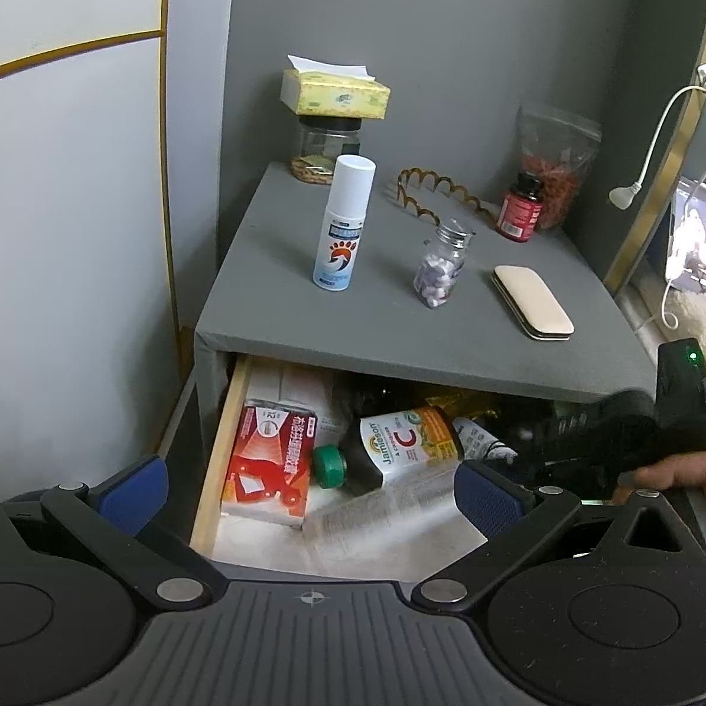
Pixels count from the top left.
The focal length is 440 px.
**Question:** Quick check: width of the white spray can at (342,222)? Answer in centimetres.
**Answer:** 3.6 centimetres.

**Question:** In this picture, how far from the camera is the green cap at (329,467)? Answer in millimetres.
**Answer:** 386 millimetres.

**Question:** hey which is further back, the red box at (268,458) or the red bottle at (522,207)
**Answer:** The red bottle.

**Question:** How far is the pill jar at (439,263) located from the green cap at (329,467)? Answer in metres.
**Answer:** 0.213 metres.

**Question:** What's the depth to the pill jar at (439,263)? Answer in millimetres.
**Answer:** 391 millimetres.

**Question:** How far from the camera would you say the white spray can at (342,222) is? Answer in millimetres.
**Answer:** 358 millimetres.

